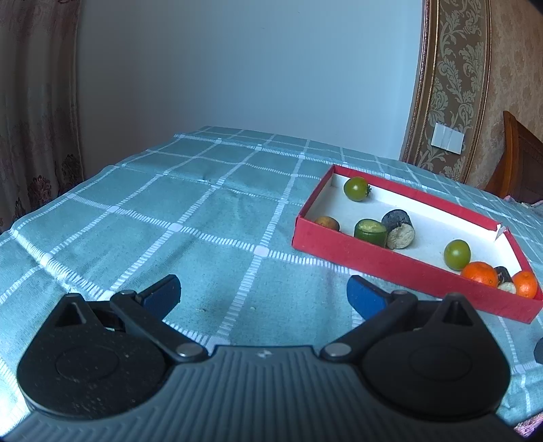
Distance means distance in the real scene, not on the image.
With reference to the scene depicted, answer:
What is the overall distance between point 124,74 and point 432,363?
100.0cm

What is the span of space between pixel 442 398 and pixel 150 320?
0.286ft

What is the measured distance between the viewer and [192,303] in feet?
0.554

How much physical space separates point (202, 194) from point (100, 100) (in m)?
0.781

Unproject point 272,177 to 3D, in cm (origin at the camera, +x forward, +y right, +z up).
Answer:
(38.8, 1.3, 5.9)

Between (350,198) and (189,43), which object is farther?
(189,43)

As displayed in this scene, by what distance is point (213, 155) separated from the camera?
17.78 inches

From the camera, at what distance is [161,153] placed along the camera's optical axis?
443 millimetres

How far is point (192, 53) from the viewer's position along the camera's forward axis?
2.270 feet

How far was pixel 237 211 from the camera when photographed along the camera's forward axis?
289 millimetres

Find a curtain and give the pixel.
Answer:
(34, 119)

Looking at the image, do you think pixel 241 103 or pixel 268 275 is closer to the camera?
pixel 268 275

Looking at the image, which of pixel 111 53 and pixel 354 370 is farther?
pixel 111 53

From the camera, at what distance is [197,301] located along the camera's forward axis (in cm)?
17.2

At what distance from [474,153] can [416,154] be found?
352 millimetres

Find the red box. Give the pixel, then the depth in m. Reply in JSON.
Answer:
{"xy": [390, 268], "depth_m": 0.199}

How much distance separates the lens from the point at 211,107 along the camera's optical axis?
0.788 m

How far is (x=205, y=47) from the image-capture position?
26.93 inches

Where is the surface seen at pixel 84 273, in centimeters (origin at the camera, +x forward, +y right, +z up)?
(16.9, -15.0, -4.8)
